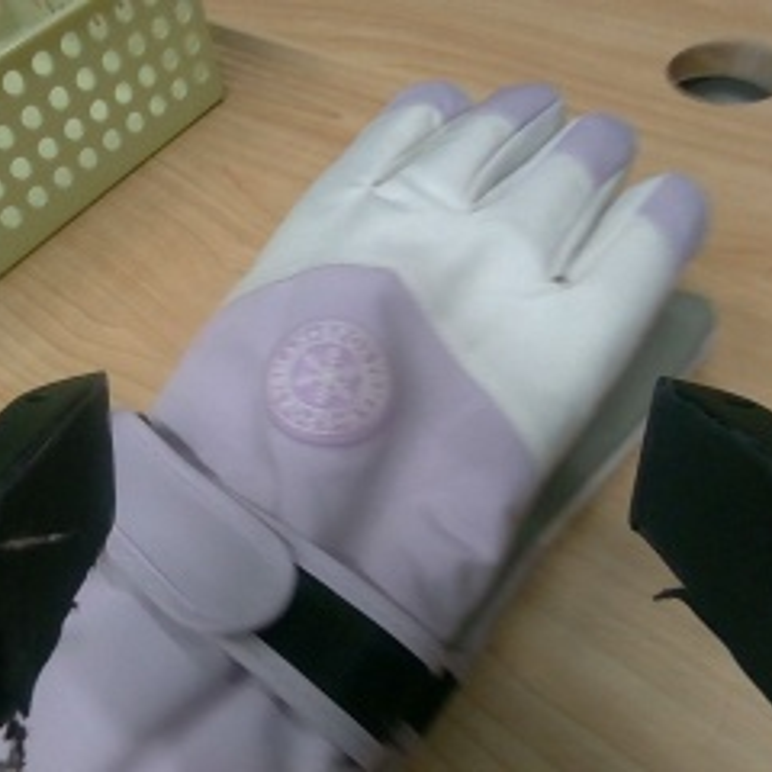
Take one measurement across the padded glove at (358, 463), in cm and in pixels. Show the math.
True span: about 9.1 cm
Opposite edges: (182, 365), (509, 547)
Span in pixels = sqrt((509 - 182)^2 + (547 - 365)^2) = 374 px
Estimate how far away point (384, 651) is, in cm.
13.3
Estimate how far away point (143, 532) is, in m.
0.153
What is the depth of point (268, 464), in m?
0.154
